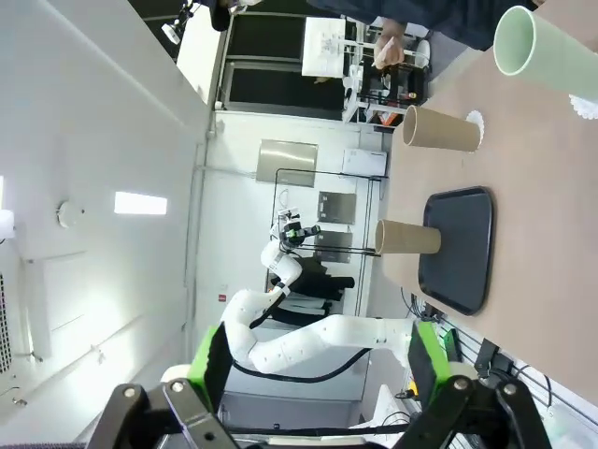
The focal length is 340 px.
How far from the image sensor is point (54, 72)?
1.460 metres

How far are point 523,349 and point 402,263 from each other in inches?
26.00

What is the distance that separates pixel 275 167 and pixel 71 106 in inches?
125.92

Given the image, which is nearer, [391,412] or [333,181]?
[391,412]

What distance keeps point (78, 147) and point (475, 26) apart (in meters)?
2.321

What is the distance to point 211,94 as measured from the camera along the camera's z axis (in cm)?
456.8

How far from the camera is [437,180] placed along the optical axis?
850 mm

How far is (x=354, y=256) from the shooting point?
4.727 m

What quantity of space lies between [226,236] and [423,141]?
171.67 inches

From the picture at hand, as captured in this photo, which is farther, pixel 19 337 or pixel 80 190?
pixel 80 190

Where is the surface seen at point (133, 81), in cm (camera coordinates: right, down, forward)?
(-144.8, -131.6, 244.1)

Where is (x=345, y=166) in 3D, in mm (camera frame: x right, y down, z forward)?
(633, -932, 4592)

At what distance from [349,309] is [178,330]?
2.475m

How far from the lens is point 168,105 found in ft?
10.790

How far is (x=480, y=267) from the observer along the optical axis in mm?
599

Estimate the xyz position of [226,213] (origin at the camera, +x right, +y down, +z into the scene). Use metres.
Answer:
(-1.064, -0.288, 4.763)

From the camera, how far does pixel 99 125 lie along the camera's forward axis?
2.091 m

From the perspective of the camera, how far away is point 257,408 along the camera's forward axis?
5073 millimetres

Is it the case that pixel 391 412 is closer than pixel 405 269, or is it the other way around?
pixel 405 269

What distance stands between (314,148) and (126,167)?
275.4cm

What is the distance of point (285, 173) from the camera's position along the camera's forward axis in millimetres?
4694

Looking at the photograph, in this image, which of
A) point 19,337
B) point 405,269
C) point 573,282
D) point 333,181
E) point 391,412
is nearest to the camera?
point 573,282

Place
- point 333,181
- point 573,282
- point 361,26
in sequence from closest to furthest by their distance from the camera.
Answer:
1. point 573,282
2. point 361,26
3. point 333,181
